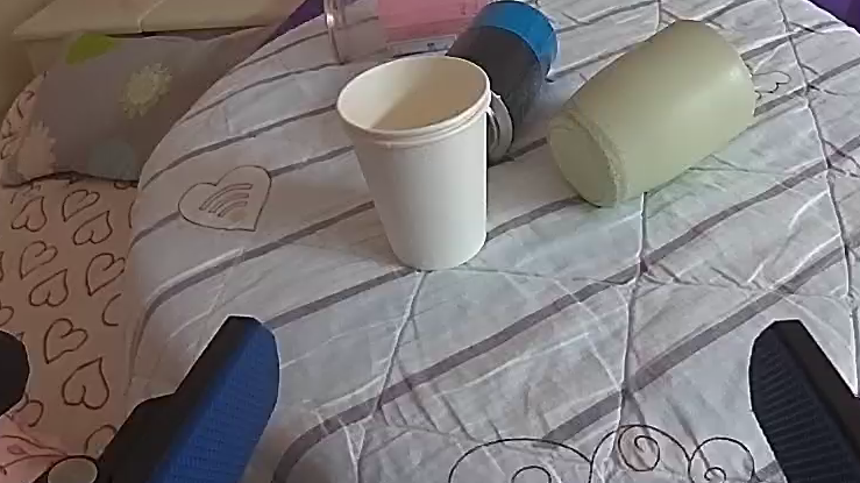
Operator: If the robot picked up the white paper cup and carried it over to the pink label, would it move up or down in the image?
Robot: up
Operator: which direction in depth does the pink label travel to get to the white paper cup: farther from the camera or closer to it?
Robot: closer
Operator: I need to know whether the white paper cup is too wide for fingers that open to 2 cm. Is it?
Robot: Yes
